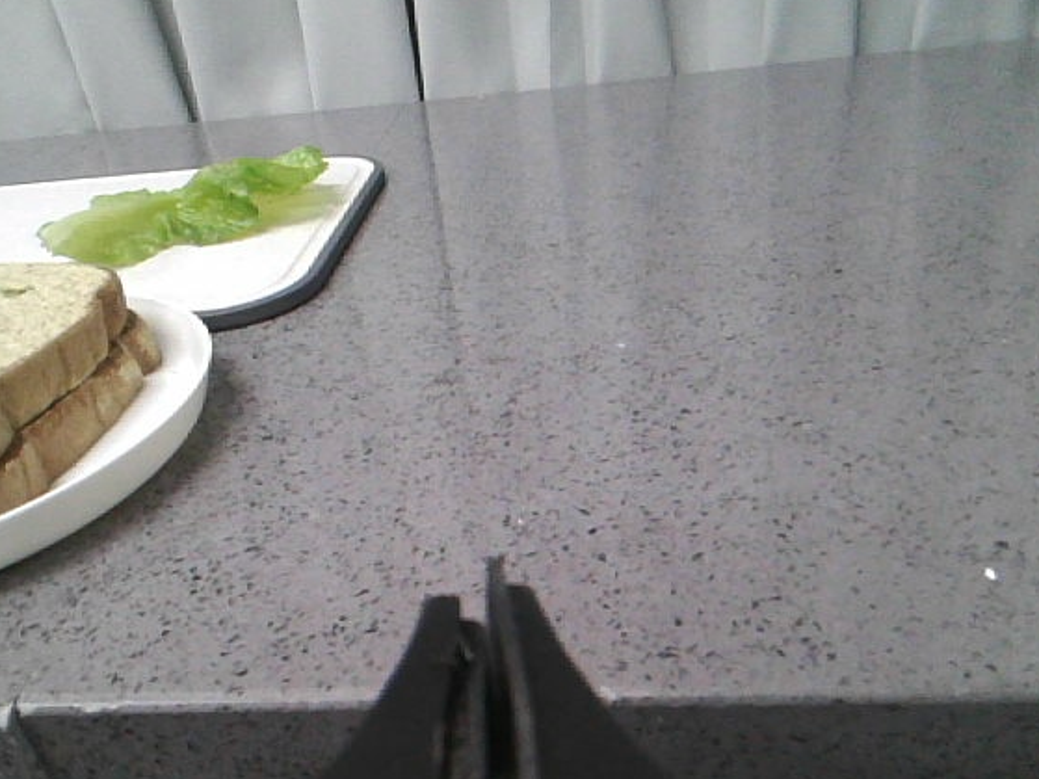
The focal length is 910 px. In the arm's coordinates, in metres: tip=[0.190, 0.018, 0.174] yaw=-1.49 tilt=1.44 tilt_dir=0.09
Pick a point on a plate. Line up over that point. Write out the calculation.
Plate: at (158, 422)
Going straight down, the gripper lands: below the picture
Offset right in the picture ≈ -0.103 m
Offset up in the picture ≈ 0.158 m
Picture right, in the arm's axes = (cos(yaw), sin(yaw)) = (cos(-1.49), sin(-1.49)) = (0.081, -0.997)
Picture up, in the arm's axes = (-sin(yaw), cos(yaw)) = (0.997, 0.081)
Move = offset right × picture right + offset up × picture up = -0.103 × (0.081, -0.997) + 0.158 × (0.997, 0.081) = (0.149, 0.115) m
Goal = tip + move = (0.190, 0.018) + (0.149, 0.115) = (0.339, 0.133) m
Length of the move = √(0.149² + 0.115²) = 0.188 m
Lined up before moving (within 0.02 m)? 0.188 ≥ 0.02, so no
